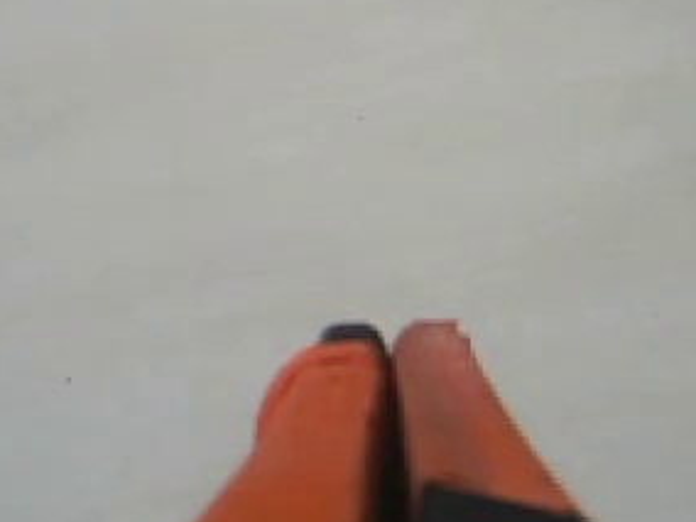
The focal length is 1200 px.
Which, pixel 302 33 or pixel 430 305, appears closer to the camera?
pixel 430 305

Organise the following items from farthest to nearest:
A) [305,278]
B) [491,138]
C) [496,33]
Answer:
[496,33], [491,138], [305,278]

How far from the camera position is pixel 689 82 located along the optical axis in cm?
45.2

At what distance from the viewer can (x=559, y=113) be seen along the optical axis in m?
0.448

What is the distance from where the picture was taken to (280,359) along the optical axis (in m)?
0.376

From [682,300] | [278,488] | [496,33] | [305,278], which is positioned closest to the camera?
[278,488]

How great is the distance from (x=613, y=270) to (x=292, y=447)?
11.91 inches

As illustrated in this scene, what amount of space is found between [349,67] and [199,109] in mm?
64

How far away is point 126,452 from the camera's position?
1.175ft

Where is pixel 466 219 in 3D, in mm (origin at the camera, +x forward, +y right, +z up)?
(411, 40, 14)

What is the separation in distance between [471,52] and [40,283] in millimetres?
193

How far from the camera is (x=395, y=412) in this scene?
100 mm

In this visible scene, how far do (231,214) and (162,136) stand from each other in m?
0.062

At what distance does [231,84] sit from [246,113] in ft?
0.081

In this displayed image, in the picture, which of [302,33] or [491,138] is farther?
[302,33]

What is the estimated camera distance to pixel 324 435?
95 mm

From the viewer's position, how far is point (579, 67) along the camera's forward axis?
1.540ft

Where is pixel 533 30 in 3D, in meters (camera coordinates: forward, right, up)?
(0.494, 0.077, 0.095)

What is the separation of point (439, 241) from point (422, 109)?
0.078 metres

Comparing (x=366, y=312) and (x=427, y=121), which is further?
(x=427, y=121)

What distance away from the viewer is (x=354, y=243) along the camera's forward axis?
16.12 inches

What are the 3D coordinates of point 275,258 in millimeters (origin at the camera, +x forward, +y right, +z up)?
(410, -24, 1)

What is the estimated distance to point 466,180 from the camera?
1.398 feet
